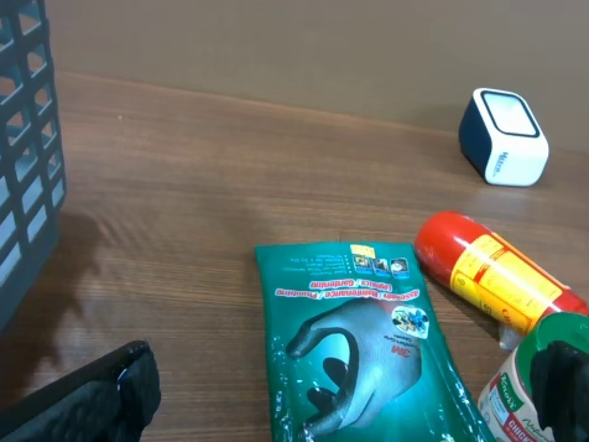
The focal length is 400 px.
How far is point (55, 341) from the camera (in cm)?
24.7
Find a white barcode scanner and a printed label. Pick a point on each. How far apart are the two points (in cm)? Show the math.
White barcode scanner: at (503, 139), depth ≈ 50.6 cm
Printed label: at (496, 281), depth ≈ 29.7 cm
Offset across the image ≈ 17.0 cm
Depth offset = 50.6 − 29.7 = 20.9 cm
Straight-line distance = √(offset across the image² + depth offset²) = √(17.0² + 20.9²) = 26.9 cm
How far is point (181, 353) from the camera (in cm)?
25.7
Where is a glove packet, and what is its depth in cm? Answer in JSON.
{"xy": [365, 385], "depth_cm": 24.5}
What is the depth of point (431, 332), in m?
0.29
